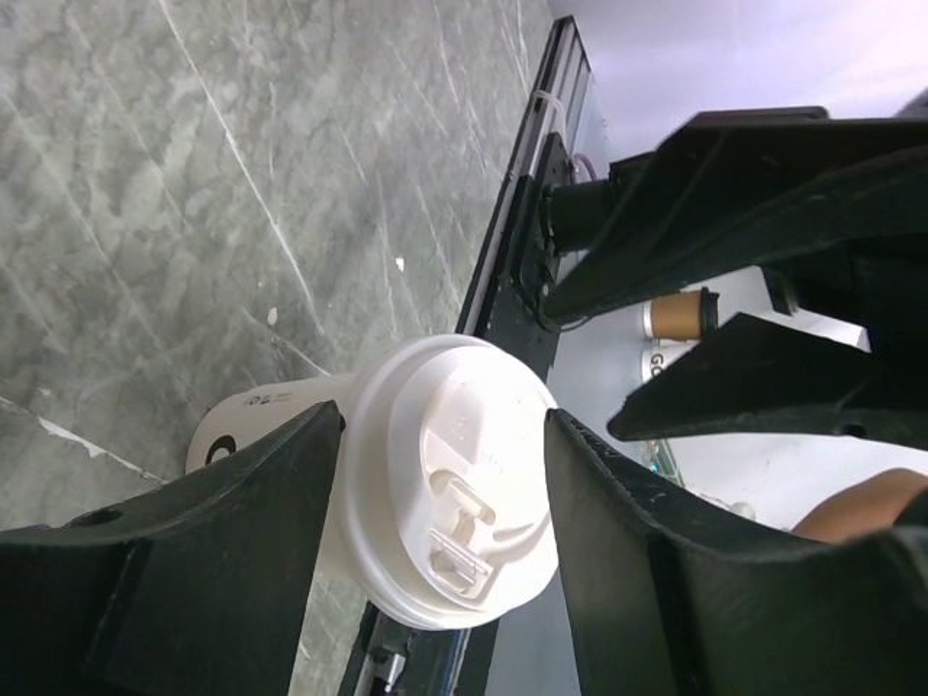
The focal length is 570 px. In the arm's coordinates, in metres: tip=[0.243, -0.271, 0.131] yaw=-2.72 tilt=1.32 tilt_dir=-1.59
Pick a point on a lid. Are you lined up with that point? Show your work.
Lid: at (458, 508)
Where the gripper would land if lowered straight down: (404, 420)
Error right in the picture ≈ 0.017 m
Error up in the picture ≈ -0.024 m
Picture right, in the arm's axes = (cos(yaw), sin(yaw)) = (cos(-2.72), sin(-2.72)) = (-0.912, -0.409)
Picture up, in the arm's axes = (-sin(yaw), cos(yaw)) = (0.409, -0.912)
Move = error right · picture right + error up · picture up = 0.017 · (-0.912, -0.409) + (-0.024) · (0.409, -0.912) = (-0.025, 0.015) m
Goal = tip + move = (0.243, -0.271) + (-0.025, 0.015) = (0.218, -0.256) m
Distance to move = √((-0.025)² + 0.015²) = 0.029 m
Lined up (within 0.02 m)? 0.029 ≥ 0.02, so no
